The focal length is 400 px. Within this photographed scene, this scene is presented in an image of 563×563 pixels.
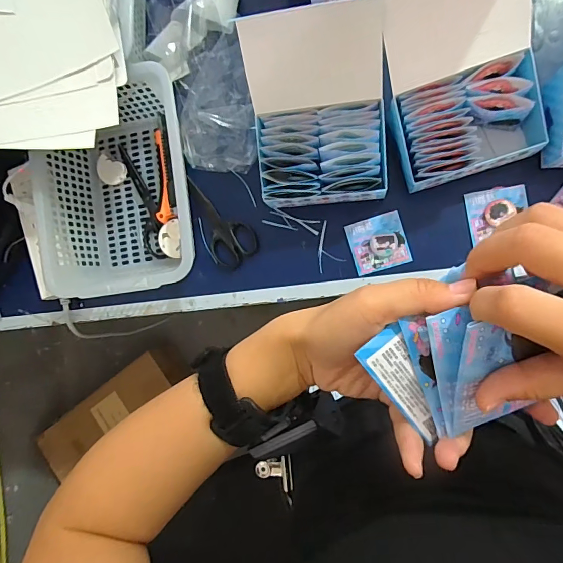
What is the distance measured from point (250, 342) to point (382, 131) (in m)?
0.319

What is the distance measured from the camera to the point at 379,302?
194mm

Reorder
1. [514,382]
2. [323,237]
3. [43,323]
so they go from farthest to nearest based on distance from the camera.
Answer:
[43,323]
[323,237]
[514,382]

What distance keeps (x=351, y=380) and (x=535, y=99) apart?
1.262 feet

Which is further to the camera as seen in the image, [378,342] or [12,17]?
[12,17]

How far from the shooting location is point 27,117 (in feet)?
1.508

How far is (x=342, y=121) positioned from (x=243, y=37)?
13.4 centimetres

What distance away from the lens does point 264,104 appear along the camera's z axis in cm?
45.3

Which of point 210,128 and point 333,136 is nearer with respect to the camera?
point 333,136

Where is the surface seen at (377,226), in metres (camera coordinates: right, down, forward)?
(0.121, -0.069, 0.497)

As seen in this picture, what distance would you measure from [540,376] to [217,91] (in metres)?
0.507

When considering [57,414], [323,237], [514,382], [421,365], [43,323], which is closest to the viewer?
[514,382]

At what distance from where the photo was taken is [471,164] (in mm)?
440

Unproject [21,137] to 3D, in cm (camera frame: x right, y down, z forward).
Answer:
(-29.2, -16.3, 45.7)

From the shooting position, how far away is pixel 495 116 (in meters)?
0.428

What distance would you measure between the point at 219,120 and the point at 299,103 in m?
0.131

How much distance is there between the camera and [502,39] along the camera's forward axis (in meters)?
0.406

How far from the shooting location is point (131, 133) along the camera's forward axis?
22.36 inches

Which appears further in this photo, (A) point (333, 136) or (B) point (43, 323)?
(B) point (43, 323)

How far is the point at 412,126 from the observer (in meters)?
0.434

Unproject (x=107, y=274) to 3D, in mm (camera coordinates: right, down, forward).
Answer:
(-246, -10, 571)

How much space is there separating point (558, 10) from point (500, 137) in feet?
0.538

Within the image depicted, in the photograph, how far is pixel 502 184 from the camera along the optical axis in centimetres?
47.2
